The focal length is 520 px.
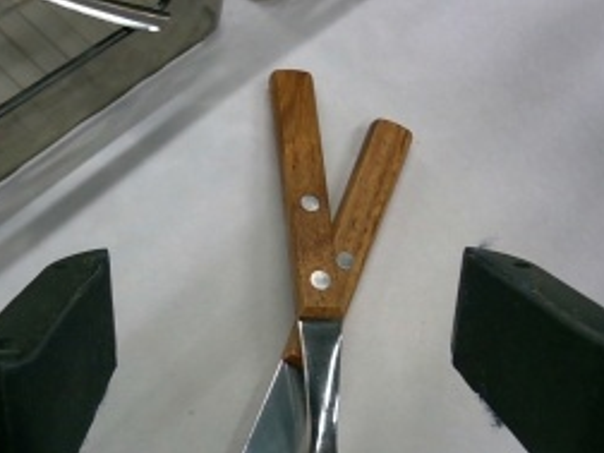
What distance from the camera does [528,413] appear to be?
0.085 m

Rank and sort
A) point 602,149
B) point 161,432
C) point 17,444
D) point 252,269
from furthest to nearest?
point 602,149 → point 252,269 → point 161,432 → point 17,444

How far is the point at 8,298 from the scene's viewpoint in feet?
0.477

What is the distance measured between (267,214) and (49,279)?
0.102 m

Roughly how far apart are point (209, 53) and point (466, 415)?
0.520 ft

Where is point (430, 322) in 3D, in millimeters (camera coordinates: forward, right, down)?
(179, 42, 32)

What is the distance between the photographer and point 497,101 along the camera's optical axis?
23.1cm

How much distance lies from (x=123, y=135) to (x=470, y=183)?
0.431ft

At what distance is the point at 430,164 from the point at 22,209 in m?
0.148

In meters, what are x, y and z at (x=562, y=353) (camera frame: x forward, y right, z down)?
(0.078, 0.037, 0.018)

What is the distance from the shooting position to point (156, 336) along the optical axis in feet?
0.501

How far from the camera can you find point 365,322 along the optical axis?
17.3 cm

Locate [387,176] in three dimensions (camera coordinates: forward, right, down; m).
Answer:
(0.187, 0.029, -0.017)

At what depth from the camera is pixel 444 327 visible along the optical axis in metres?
0.179

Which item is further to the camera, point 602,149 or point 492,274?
point 602,149

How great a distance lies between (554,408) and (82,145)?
0.156 meters

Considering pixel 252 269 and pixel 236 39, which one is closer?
pixel 252 269

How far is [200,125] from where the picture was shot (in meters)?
0.188

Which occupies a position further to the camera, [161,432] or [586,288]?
[586,288]

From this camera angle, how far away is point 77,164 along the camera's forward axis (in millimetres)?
169

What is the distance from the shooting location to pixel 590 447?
0.244 ft

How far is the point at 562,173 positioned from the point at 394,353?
11.0 centimetres

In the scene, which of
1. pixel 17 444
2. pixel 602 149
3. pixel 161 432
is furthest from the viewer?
pixel 602 149
